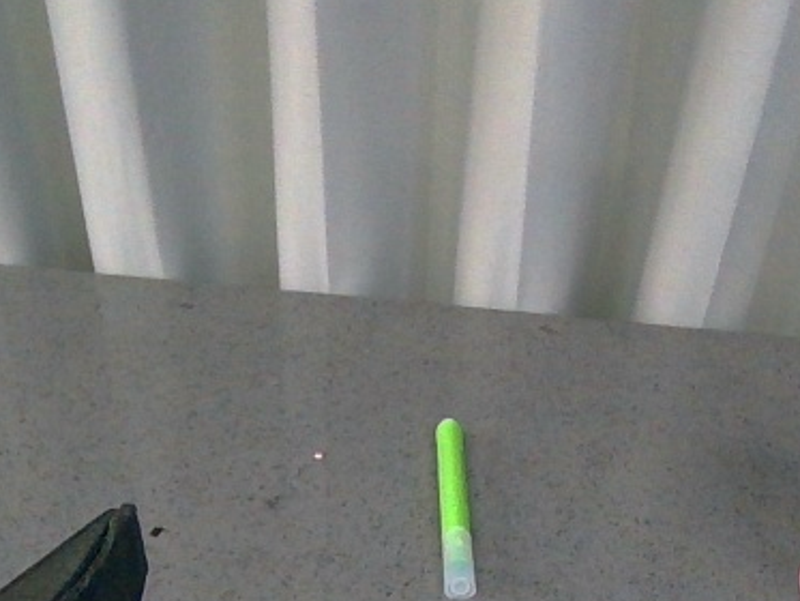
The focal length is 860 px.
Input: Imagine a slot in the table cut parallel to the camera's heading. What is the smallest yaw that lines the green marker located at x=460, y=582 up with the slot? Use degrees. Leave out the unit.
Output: 1
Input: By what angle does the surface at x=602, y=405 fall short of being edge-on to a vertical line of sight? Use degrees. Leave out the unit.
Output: 90
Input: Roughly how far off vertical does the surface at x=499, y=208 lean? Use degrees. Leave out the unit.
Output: 6
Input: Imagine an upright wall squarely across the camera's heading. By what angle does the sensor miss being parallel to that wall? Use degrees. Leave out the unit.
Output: 27
